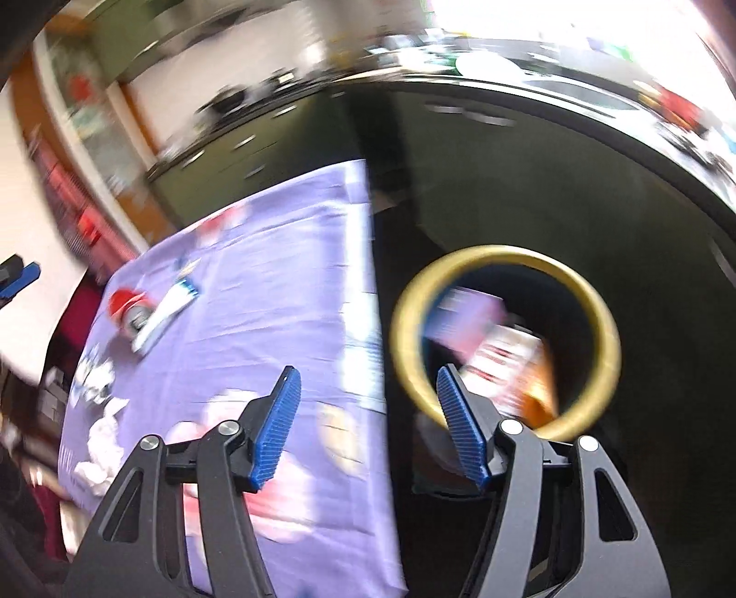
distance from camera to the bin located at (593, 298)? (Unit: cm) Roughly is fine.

About 23 cm.

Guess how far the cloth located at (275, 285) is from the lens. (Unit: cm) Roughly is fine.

About 30 cm.

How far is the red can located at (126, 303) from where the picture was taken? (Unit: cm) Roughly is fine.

About 29 cm.

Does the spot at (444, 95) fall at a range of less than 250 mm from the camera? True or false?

False.

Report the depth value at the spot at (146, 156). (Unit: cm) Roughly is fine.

About 133 cm.

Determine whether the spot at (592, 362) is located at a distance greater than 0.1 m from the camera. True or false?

True.

